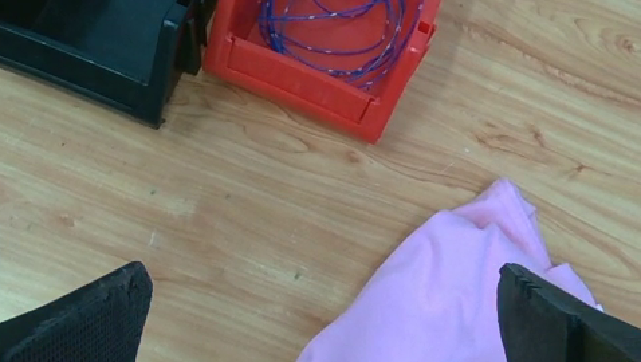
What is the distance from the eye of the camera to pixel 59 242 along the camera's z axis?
34.8cm

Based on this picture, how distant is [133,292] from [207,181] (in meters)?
0.237

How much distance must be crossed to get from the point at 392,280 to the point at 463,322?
4.9 centimetres

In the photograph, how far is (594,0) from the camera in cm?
46.7

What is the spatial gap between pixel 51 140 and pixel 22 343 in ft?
0.993

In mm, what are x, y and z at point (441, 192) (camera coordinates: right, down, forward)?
(84, 8, 394)

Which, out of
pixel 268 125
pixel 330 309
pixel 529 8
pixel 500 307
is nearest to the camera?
pixel 500 307

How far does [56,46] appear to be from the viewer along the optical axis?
0.338m

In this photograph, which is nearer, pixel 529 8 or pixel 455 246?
pixel 455 246

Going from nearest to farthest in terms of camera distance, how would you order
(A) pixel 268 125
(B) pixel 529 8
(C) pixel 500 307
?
(C) pixel 500 307 → (A) pixel 268 125 → (B) pixel 529 8

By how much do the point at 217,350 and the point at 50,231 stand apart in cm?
12.2

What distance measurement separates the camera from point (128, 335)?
134 mm

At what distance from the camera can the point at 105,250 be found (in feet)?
1.148

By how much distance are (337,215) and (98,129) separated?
6.34 inches

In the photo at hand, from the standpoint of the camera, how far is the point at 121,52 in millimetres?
387

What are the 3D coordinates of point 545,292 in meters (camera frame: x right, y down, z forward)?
(0.047, 0.023, 0.117)

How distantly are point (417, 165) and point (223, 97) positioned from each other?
0.140 metres

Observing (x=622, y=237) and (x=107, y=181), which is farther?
(x=622, y=237)

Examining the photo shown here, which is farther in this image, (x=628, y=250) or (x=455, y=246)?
(x=628, y=250)

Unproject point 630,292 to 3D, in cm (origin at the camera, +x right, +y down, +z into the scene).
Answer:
(21.8, 7.9, 39.0)

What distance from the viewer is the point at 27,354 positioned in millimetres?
92

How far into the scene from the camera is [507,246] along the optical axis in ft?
1.153

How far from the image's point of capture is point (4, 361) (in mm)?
87
